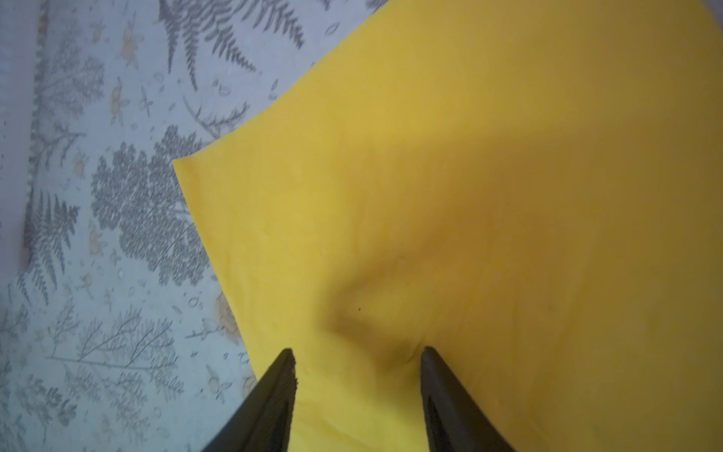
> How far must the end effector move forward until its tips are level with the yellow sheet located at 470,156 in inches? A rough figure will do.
1 inch.
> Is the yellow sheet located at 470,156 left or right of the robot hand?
Right.
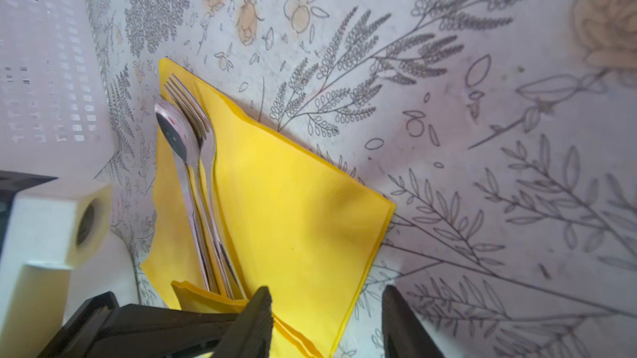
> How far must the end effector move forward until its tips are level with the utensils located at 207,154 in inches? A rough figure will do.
4 inches.
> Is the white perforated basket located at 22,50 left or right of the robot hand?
Left.
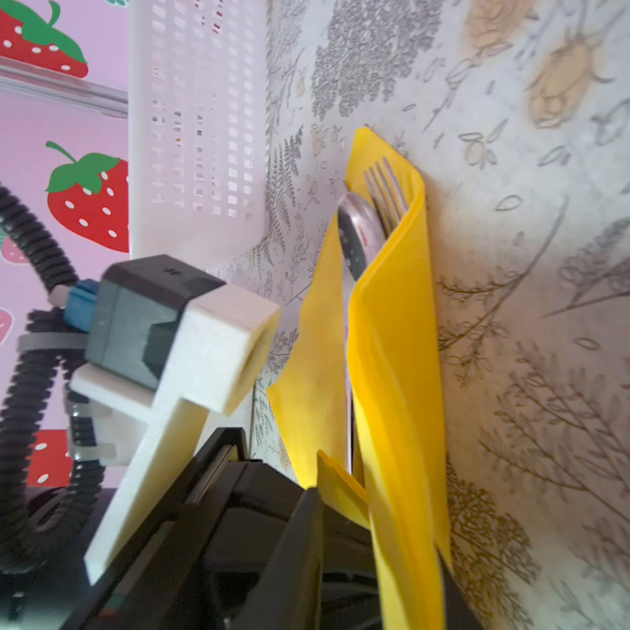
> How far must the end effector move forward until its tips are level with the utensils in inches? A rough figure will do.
4 inches.
